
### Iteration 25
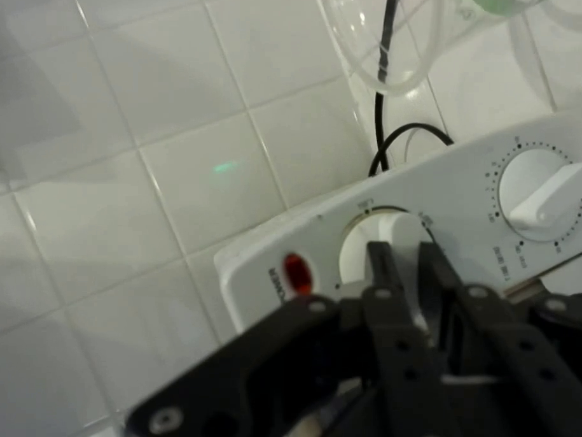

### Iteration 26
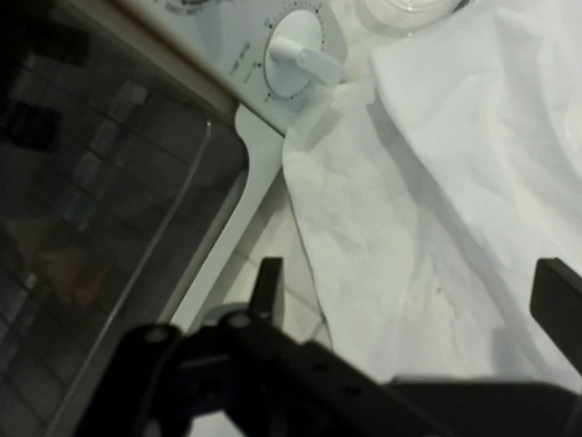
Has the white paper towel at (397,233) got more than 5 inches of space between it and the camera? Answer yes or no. yes
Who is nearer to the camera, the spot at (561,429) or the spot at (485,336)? the spot at (561,429)
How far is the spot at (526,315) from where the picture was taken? 8.3 inches
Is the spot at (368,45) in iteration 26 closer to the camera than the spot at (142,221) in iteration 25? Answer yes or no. yes
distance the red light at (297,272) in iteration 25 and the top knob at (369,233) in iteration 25 1.2 inches
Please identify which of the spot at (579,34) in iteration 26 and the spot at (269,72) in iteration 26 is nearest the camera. the spot at (269,72) in iteration 26
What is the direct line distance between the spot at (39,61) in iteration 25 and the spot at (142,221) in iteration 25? 6.8 inches
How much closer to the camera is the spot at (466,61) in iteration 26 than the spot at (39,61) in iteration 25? 8.1 inches
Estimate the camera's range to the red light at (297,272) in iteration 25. 6.8 inches
